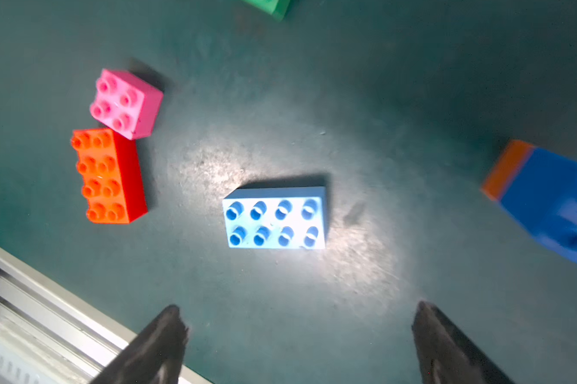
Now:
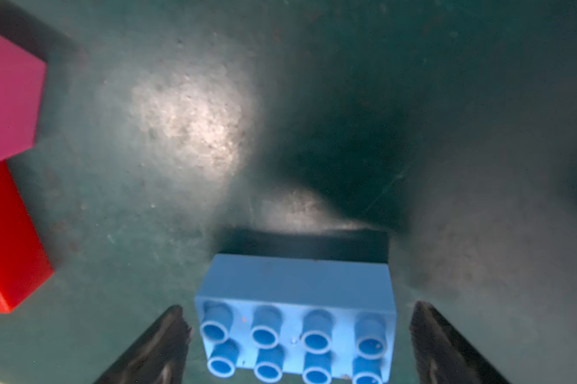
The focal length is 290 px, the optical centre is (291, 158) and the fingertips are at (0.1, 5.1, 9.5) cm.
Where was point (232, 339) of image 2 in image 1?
[240, 223]
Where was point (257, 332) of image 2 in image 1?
[252, 211]
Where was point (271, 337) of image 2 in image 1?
[259, 214]
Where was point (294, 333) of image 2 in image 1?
[271, 214]
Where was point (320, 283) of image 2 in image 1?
[285, 191]
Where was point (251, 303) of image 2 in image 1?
[251, 199]
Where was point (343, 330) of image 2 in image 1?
[296, 210]
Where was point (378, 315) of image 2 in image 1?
[314, 200]
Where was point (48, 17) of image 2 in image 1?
[168, 74]
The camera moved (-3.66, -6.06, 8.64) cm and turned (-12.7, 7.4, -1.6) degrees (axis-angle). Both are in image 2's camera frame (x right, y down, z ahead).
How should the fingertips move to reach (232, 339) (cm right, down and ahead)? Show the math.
Match in image 1: (240, 223)
Lens distortion: small
Corrected for the turn = (240, 223) rotated by (12.7, -7.4, 1.6) degrees = (201, 157)
Shift in y = 157 - 339 = -182 px
Pixels from centre = 157 - 158 = -1 px
Depth = (focal length * move down - pixels from centre * move ahead) / shift = (290 * (-6.06) - (-1) * 8.64) / (-182) = (-1757.4 - (-8.64)) / (-182) = -1748.76 / (-182) = 9.6 cm
Right of the camera ~ -2.0 cm
Down from the camera ~ 5.6 cm
From the fingertips = (right, down, depth) - fingertips = (-2.0, 5.6, 9.6) - (0.1, 5.1, 9.5) = (-2.1, 0.5, 0.1) cm
Between the fingers? maybe
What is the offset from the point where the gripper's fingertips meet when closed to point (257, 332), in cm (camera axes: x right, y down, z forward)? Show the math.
Match in image 1: (252, 211)
Lens distortion: small
Corrected for the turn = (252, 211) rotated by (12.7, -7.4, 1.6) degrees = (213, 145)
Shift in y = 145 - 332 = -187 px
Pixels from centre = 145 - 158 = -13 px
Depth = (focal length * move down - pixels from centre * move ahead) / shift = (290 * (-6.06) - (-13) * 8.64) / (-187) = (-1757.4 - (-112.32)) / (-187) = -1645.08 / (-187) = 8.8 cm
Right of the camera ~ -1.0 cm
Down from the camera ~ 5.0 cm
From the fingertips = (right, down, depth) - fingertips = (-1.0, 5.0, 8.8) - (0.1, 5.1, 9.5) = (-1.1, -0.1, -0.7) cm
Between the fingers? yes
